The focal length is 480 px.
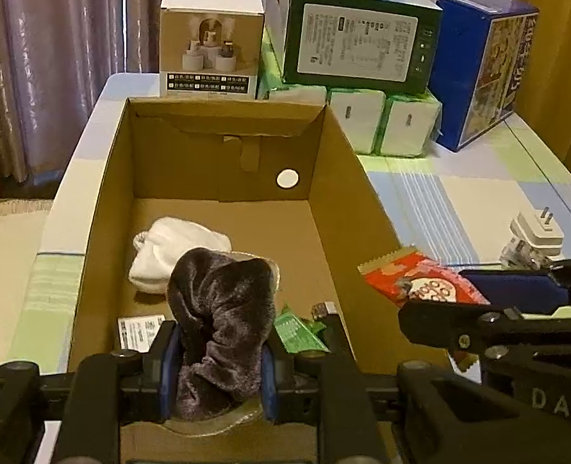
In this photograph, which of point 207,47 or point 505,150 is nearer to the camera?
point 207,47

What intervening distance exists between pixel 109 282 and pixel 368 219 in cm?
21.6

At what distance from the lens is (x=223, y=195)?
549 millimetres

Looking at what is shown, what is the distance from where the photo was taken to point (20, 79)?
146.8 centimetres

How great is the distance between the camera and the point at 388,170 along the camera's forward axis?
659 mm

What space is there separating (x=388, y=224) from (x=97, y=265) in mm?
212

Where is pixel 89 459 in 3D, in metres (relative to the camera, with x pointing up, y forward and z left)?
(-0.034, 0.061, 0.028)

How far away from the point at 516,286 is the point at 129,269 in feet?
1.175

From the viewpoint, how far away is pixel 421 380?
0.092m

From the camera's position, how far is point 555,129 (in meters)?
0.997

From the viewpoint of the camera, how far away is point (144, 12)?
55.60 inches

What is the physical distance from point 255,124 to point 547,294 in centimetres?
37.2

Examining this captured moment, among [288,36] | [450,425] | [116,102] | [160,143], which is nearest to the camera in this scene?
[450,425]

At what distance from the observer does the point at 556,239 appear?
1.810 feet

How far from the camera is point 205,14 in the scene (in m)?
0.551

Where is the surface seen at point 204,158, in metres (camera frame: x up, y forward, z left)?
(0.080, 0.512, 0.087)

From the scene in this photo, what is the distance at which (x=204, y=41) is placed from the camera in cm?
57.6

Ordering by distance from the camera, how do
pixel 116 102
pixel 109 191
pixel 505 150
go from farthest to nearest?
1. pixel 505 150
2. pixel 116 102
3. pixel 109 191

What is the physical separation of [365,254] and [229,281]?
0.873 ft

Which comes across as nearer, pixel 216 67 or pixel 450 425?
pixel 450 425

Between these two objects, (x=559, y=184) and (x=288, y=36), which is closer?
(x=288, y=36)

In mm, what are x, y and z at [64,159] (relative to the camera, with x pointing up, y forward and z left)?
(287, 1731, 866)

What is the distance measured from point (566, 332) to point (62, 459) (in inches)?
5.29
